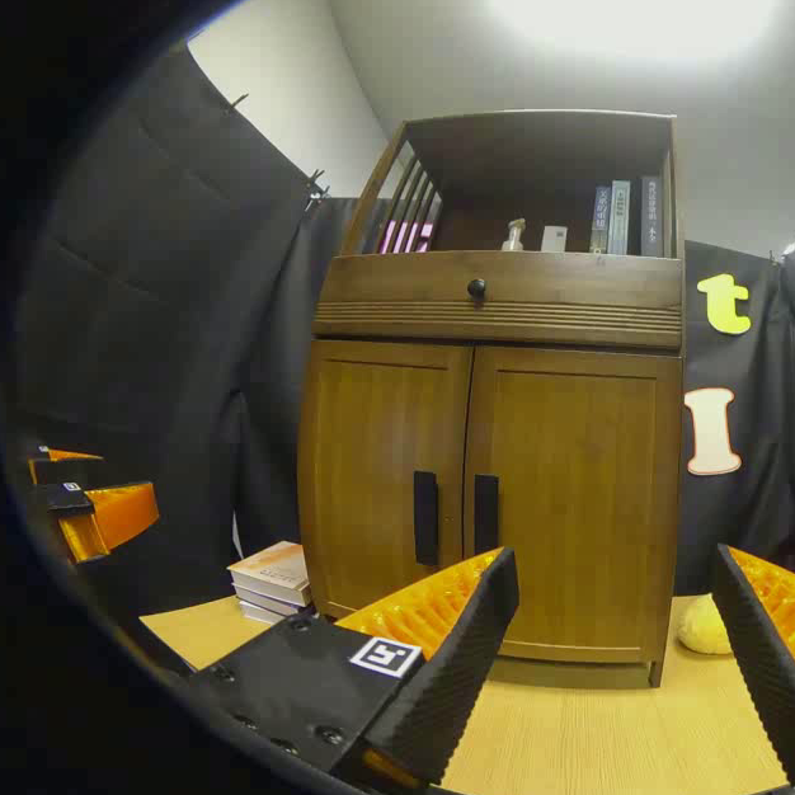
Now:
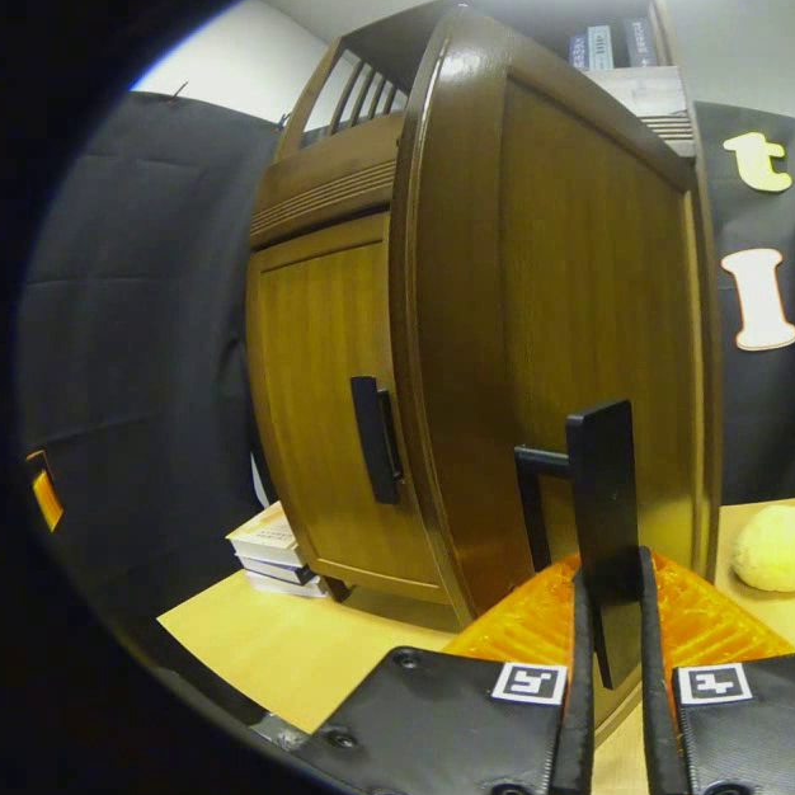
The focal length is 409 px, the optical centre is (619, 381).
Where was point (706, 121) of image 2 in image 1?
[690, 262]
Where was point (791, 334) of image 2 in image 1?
[735, 463]
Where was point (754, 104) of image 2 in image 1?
[731, 244]
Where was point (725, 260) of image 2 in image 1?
[687, 397]
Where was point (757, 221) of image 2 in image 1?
[717, 361]
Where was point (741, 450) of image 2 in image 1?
[687, 554]
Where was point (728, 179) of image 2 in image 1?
[697, 321]
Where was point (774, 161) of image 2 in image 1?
[738, 304]
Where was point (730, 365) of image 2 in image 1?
[684, 482]
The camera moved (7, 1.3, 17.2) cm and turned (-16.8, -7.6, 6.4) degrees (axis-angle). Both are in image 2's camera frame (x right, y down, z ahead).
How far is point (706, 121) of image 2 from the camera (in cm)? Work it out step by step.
Same point in image 1: (690, 262)
Lens distortion: too large to triangulate
Estimated depth ≈ 110.8 cm
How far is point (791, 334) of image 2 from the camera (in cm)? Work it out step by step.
Same point in image 1: (735, 463)
Lens distortion: too large to triangulate
Estimated depth ≈ 112.9 cm
